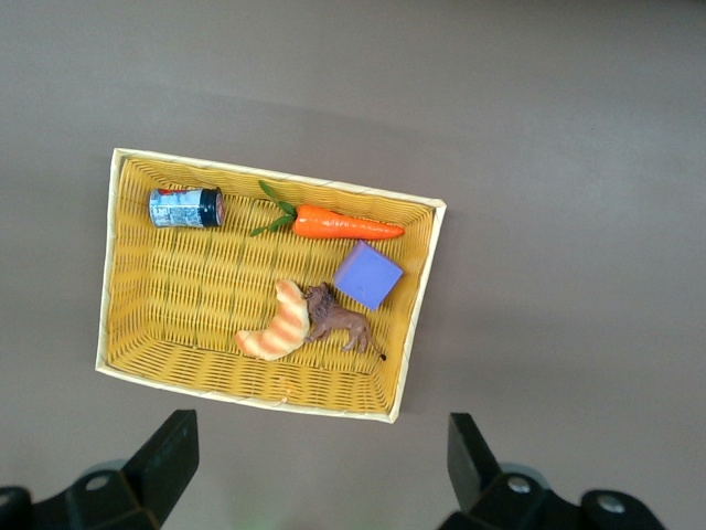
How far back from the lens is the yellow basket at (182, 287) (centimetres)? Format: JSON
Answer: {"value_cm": 57.6}
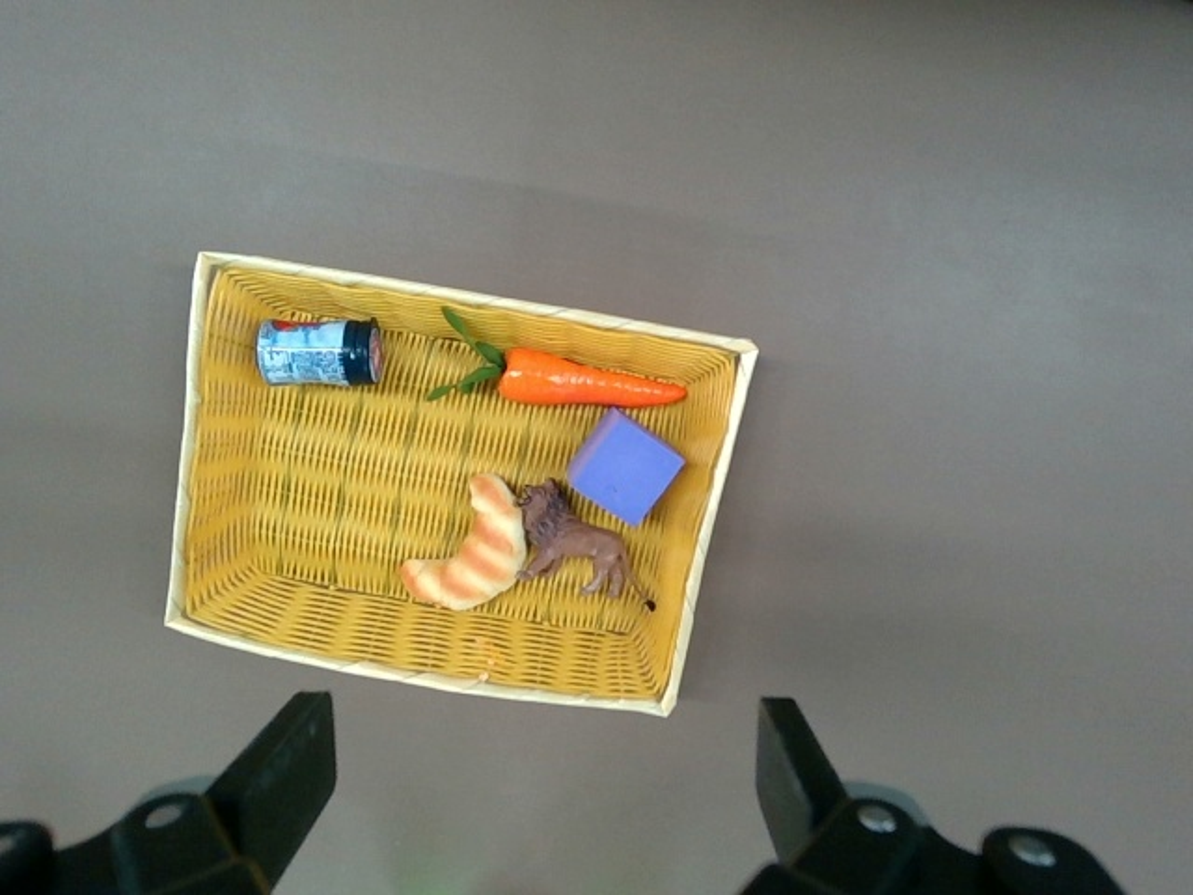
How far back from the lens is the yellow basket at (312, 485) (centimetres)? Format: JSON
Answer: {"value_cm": 57.7}
